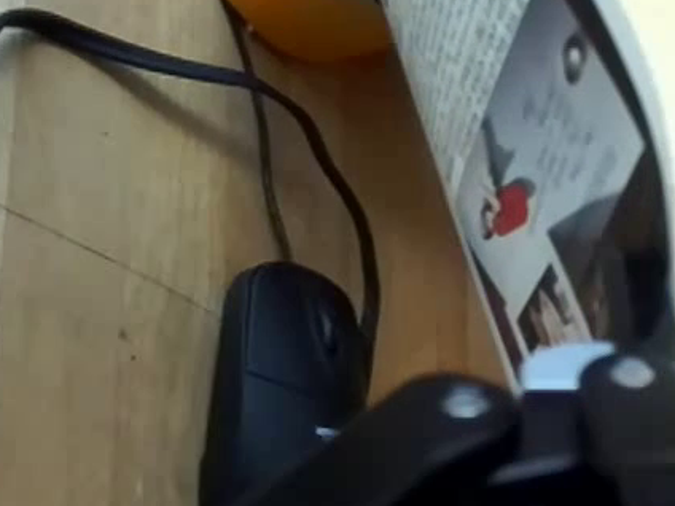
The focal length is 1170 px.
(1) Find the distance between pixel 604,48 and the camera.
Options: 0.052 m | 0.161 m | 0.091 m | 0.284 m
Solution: 0.161 m
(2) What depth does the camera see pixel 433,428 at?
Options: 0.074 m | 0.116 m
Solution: 0.116 m
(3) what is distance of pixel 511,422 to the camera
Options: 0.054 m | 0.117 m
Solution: 0.117 m
